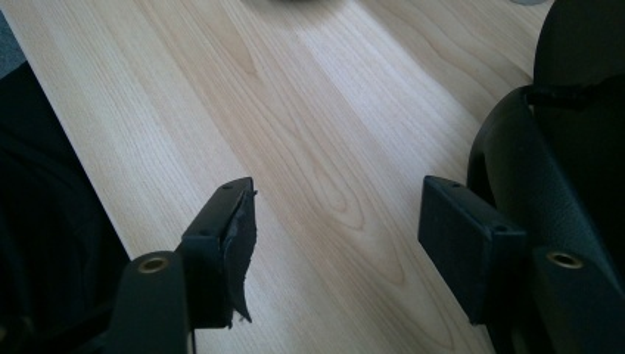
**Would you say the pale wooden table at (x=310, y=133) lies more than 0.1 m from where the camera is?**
Yes.

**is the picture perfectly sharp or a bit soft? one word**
soft

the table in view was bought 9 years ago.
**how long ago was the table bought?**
9 years ago

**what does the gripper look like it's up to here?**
it's held open over the tabletop next to a black item, maybe about to grab it.

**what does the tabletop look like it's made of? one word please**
wood

